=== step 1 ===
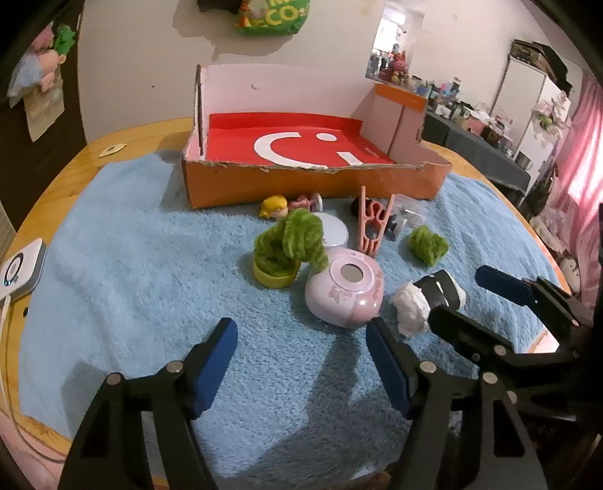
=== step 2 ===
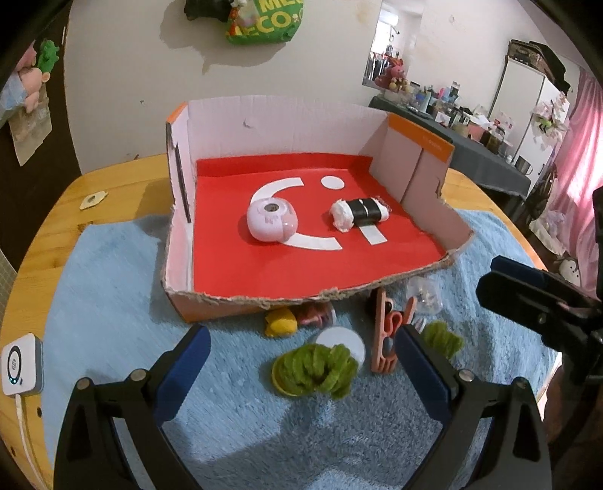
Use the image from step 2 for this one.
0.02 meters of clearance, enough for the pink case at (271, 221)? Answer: no
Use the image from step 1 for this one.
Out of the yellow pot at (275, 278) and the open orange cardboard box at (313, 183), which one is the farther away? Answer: Farther: the open orange cardboard box
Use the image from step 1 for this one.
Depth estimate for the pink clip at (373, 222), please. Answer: That's 0.177 meters.
